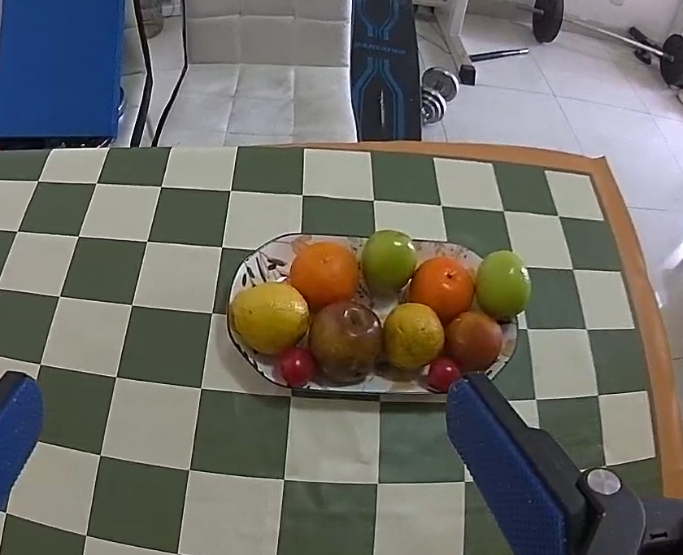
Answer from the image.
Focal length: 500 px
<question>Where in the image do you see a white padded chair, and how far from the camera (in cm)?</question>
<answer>(267, 19), 102.8 cm</answer>
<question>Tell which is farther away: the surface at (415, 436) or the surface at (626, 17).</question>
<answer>The surface at (626, 17).</answer>
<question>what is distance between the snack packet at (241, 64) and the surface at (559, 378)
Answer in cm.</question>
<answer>I don't see the snack packet anywhere in the frame.</answer>
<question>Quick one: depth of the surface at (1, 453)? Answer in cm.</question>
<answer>7.9 cm.</answer>
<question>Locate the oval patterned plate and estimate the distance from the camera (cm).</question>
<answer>(251, 266), 46.7 cm</answer>
